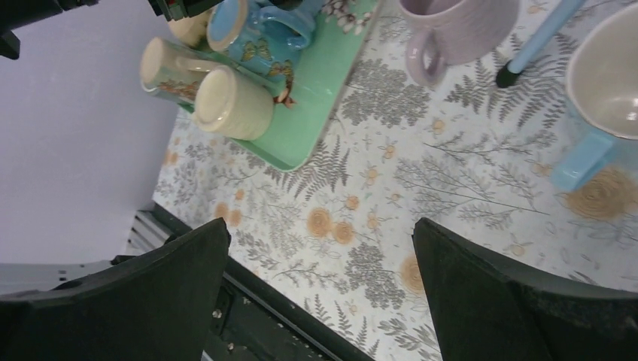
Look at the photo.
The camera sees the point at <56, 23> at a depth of 567 millimeters.
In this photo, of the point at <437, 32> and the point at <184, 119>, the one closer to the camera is the point at <437, 32>.
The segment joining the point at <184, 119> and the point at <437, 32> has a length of 561 millimeters.
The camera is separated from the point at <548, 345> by 61 millimeters.
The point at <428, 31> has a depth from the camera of 302 millimeters.
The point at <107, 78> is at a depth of 646 millimeters.
